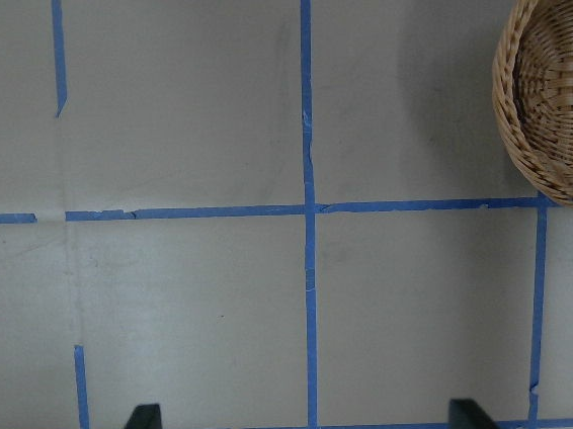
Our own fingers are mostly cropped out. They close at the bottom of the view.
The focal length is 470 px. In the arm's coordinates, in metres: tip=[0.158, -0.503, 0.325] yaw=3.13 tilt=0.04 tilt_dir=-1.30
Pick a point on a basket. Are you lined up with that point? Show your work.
Basket: at (541, 68)
Going straight down, the gripper lands at: (284, 282)
Gap right in the picture ≈ 0.249 m
Gap up in the picture ≈ 0.205 m
Picture right, in the arm's axes = (cos(yaw), sin(yaw)) = (cos(3.13), sin(3.13)) = (-1.000, 0.012)
Picture up, in the arm's axes = (-sin(yaw), cos(yaw)) = (-0.012, -1.000)
Move = gap right × picture right + gap up × picture up = 0.249 × (-1.000, 0.012) + 0.205 × (-0.012, -1.000) = (-0.251, -0.202) m
Goal = tip + move = (0.158, -0.503) + (-0.251, -0.202) = (-0.093, -0.705) m
Length of the move = √((-0.251)² + (-0.202)²) = 0.322 m
Lined up (within 0.02 m)? 0.322 ≥ 0.02, so no
